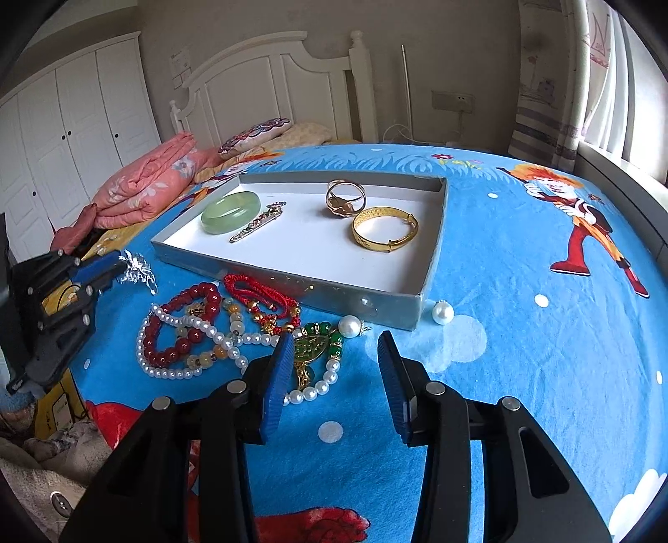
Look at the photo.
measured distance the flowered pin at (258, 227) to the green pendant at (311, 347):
168 millimetres
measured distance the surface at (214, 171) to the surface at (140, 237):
836 millimetres
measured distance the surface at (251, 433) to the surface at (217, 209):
307 millimetres
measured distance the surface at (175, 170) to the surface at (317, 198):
1083 millimetres
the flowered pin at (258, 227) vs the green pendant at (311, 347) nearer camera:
the green pendant
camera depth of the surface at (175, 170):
975 millimetres
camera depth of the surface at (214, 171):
1030 millimetres
